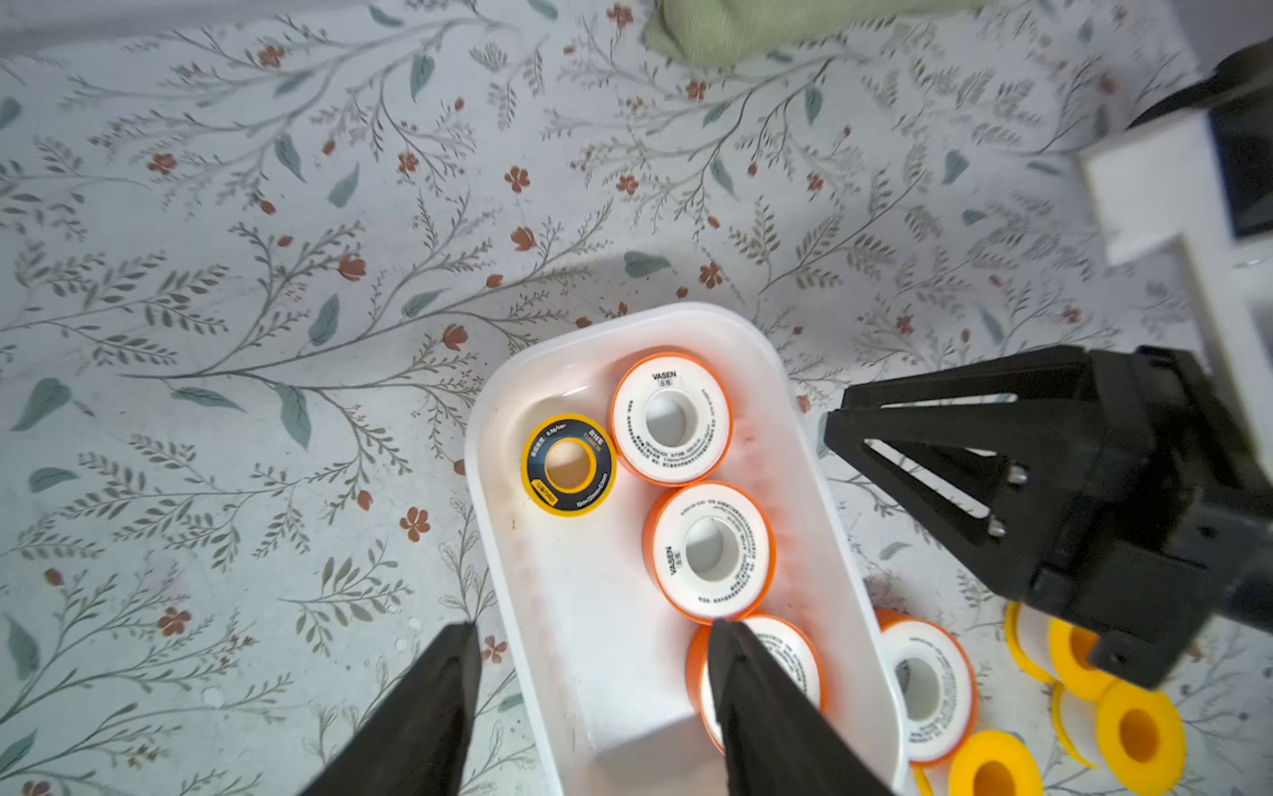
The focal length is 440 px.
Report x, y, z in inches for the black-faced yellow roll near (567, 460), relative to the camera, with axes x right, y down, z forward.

[-0.9, 1.4, 10.2]

